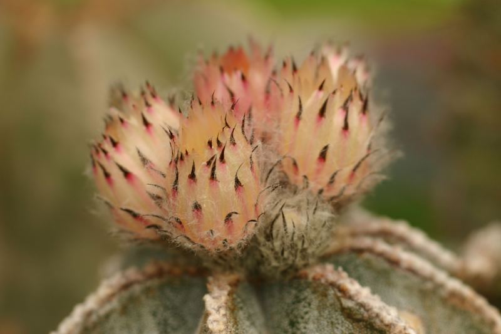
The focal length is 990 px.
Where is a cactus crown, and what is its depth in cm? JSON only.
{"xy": [243, 154], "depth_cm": 14.3}
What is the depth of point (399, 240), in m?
0.18
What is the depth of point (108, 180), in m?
0.15
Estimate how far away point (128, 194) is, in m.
0.15
